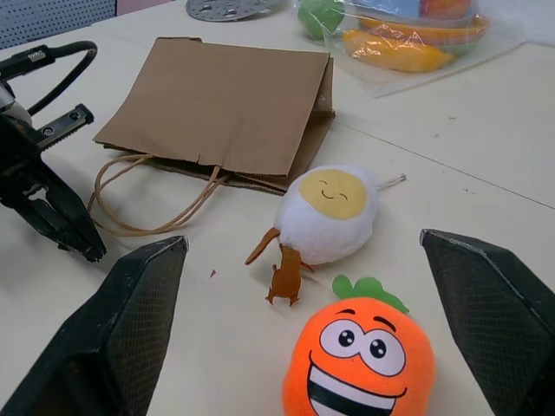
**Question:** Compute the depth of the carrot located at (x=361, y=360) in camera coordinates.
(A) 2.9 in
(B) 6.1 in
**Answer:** B

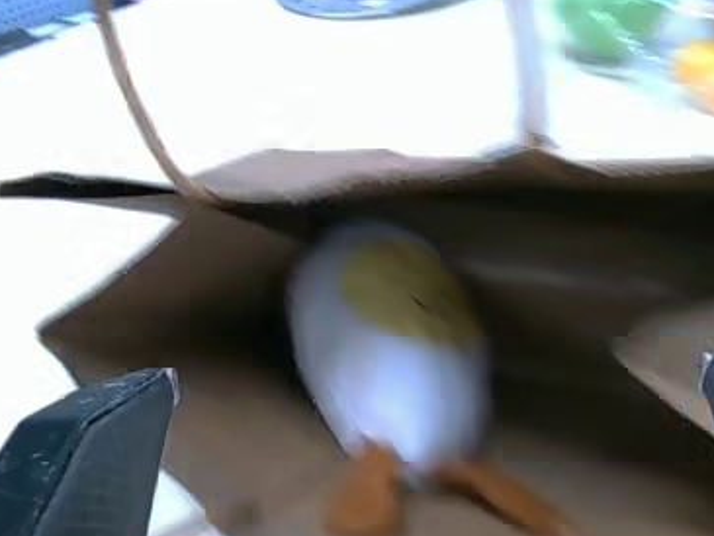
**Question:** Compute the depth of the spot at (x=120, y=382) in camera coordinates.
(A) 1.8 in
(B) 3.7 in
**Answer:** B

